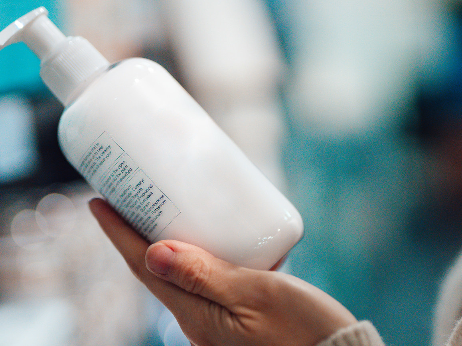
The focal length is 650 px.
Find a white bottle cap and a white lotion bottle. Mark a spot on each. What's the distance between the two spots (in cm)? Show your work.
White bottle cap: pixel (52, 53), depth ≈ 34.0 cm
White lotion bottle: pixel (157, 152), depth ≈ 31.2 cm
Offset in the image plane ≈ 7.9 cm
Depth offset = 34.0 - 31.2 = 2.8 cm
Total distance = √(offset in the image plane² + depth offset²) = √(7.9² + 2.8²) = 8.4 cm
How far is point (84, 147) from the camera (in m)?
0.321
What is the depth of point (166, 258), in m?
0.301
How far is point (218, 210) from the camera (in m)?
0.314
